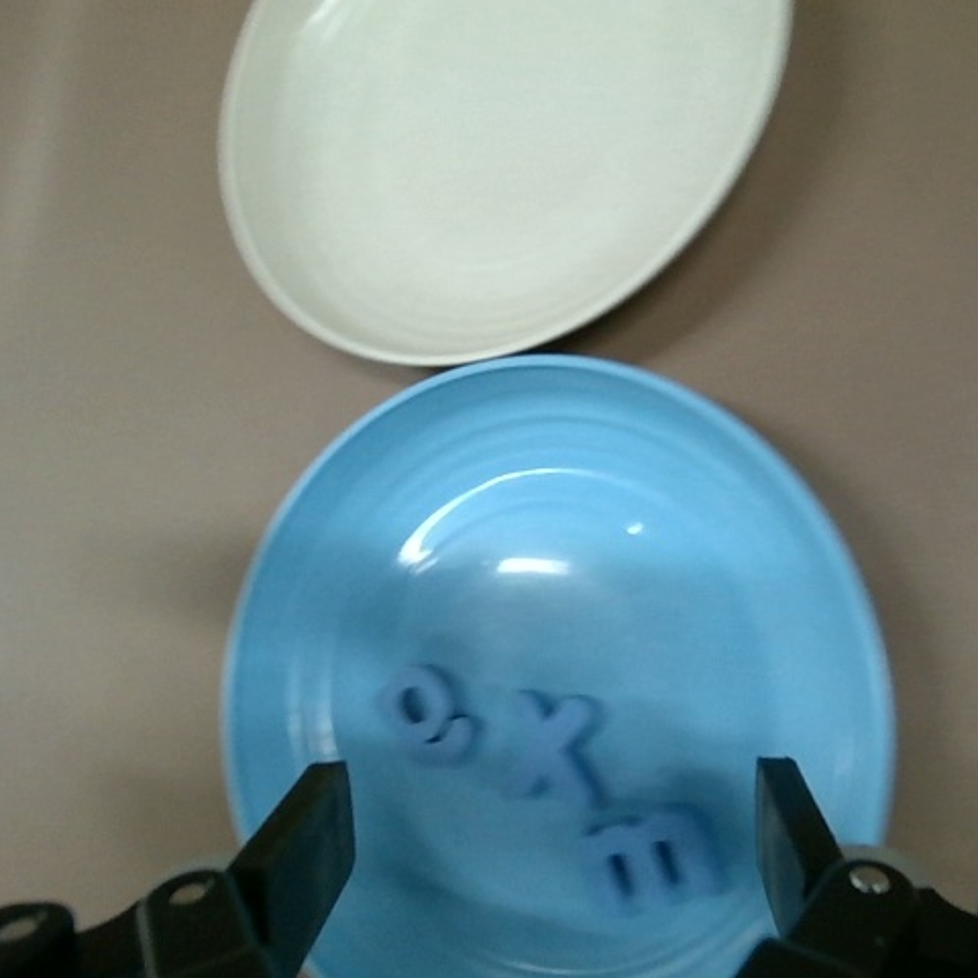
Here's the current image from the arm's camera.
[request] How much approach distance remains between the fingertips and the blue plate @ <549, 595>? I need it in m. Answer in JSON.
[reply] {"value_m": 0.076}
